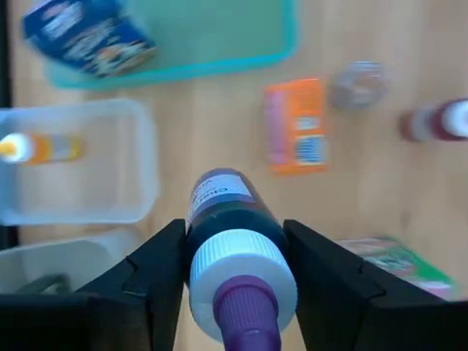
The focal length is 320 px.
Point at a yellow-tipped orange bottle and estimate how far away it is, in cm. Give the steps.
Position in the image: (30, 149)
Opposite edges: (33, 134), (33, 164)
Apparent size = 164 - 134 = 30 px
True size ≈ 3.1 cm
Depth = focal length * true size / apparent size = 320 * 3.1 / 30 = 33.1 cm
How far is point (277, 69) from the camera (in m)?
0.346
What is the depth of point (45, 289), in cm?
37.8
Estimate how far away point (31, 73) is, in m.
0.398
